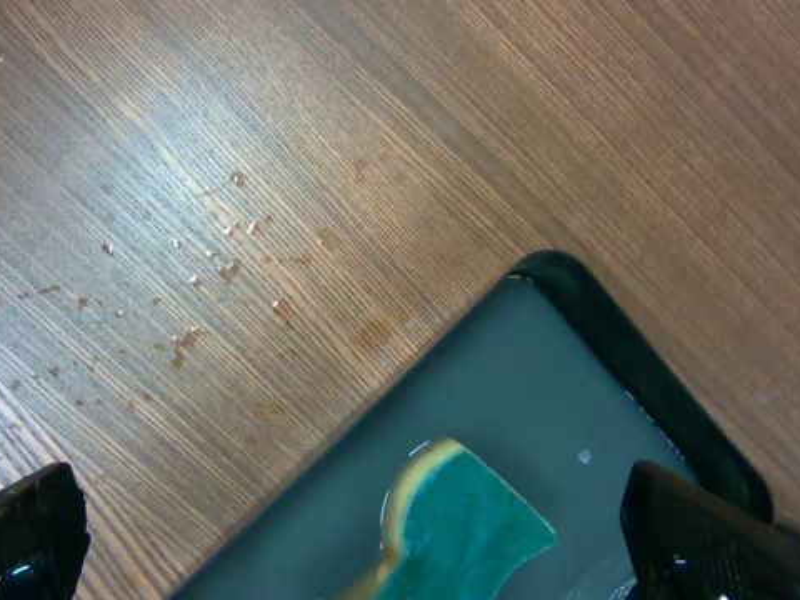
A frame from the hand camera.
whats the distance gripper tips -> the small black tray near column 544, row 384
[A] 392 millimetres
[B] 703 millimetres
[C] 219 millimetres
C

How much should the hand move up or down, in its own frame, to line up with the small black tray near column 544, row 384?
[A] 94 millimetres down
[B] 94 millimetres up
A

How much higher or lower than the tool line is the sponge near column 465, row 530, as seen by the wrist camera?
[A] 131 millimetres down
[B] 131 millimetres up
A

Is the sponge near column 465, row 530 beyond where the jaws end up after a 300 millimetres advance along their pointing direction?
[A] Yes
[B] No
B

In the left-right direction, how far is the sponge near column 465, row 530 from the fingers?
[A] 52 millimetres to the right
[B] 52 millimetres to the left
A

